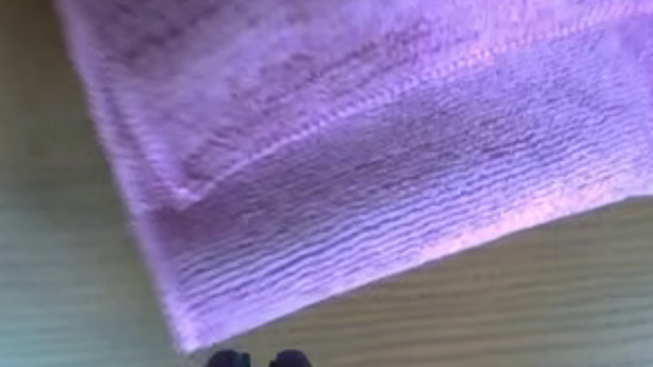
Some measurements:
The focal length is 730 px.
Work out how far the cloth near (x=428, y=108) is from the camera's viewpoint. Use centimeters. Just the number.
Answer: 19.4
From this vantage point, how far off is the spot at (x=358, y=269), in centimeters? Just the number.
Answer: 18.8
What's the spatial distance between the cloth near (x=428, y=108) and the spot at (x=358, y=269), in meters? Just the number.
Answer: 0.046
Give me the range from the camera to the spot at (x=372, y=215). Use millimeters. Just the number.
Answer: 186
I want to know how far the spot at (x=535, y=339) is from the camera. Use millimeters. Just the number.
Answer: 235
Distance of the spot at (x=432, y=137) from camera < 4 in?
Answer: no
